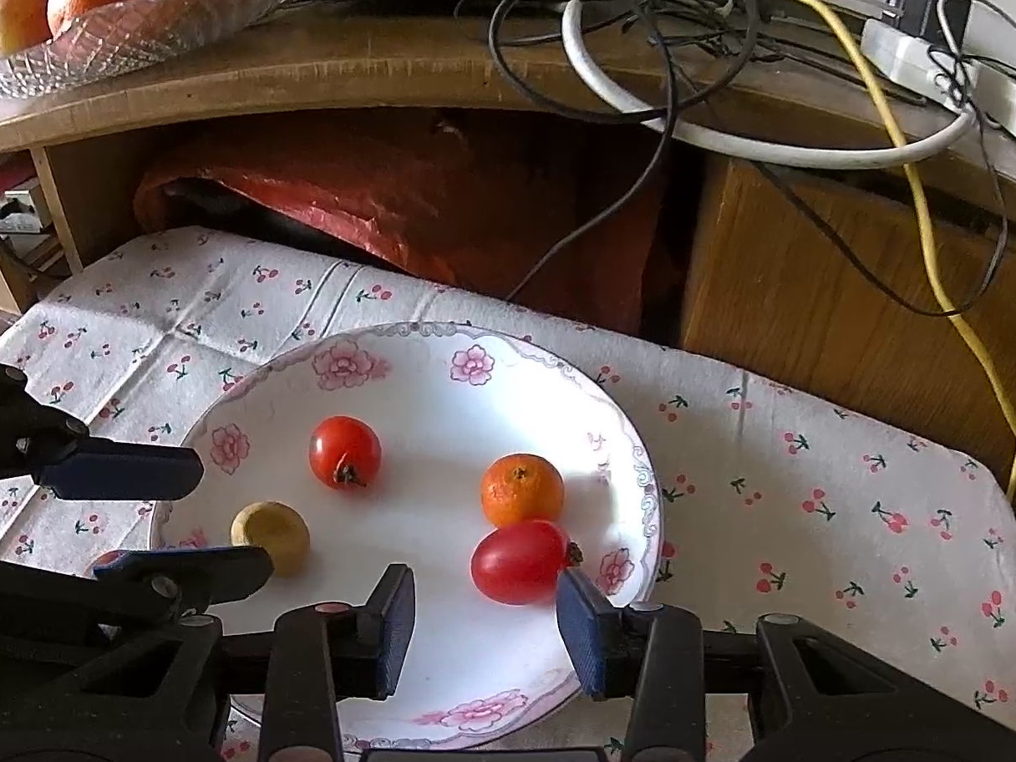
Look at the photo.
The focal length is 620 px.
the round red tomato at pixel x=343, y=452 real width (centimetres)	2.9
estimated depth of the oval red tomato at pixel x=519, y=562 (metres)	0.196
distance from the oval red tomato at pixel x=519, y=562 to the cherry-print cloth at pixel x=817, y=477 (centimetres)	14.5
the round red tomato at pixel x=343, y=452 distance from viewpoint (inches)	9.1
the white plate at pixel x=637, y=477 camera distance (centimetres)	21.8
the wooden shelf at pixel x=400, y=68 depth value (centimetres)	21.9
